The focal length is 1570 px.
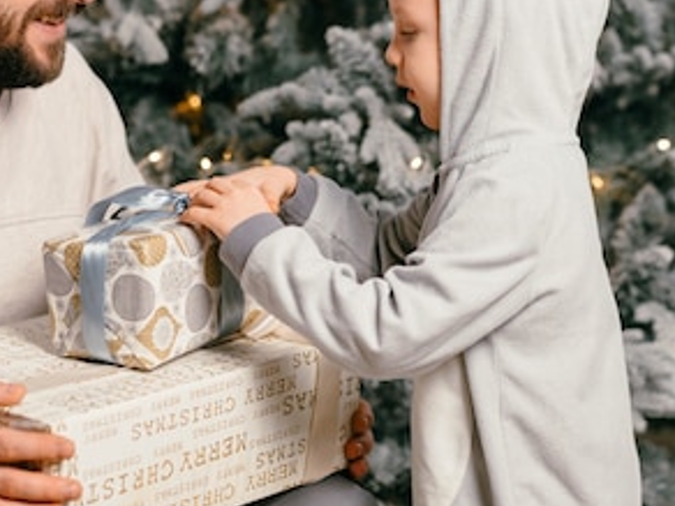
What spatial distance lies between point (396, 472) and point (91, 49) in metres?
0.74

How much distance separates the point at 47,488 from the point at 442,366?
15.0 inches

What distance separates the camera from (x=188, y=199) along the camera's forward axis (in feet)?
4.64

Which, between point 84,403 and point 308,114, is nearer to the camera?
point 84,403

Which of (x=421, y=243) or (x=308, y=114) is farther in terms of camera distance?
(x=308, y=114)

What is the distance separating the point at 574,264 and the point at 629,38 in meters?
0.86

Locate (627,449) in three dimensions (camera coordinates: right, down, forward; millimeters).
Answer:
(262, 178, 1422)

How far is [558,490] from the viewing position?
53.9 inches

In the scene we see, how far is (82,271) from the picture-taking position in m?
1.30

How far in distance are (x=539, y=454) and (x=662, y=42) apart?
92cm

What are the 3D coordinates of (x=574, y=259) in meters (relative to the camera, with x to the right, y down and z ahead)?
(0.20, 0.01, 1.35)

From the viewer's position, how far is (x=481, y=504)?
1373 mm

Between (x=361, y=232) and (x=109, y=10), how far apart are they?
2.70 ft

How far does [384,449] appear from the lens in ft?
6.92

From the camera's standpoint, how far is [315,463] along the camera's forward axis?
56.6 inches

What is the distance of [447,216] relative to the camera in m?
1.34

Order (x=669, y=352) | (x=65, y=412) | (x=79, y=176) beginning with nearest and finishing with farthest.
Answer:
(x=65, y=412) < (x=79, y=176) < (x=669, y=352)

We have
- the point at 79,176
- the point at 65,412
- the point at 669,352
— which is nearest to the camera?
the point at 65,412

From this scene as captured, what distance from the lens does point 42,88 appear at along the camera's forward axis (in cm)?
165

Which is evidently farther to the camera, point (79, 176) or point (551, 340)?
point (79, 176)

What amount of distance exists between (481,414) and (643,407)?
0.78 meters

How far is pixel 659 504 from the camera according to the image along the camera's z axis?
2.14 m

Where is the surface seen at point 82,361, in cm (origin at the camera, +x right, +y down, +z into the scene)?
(-22, 9, 134)
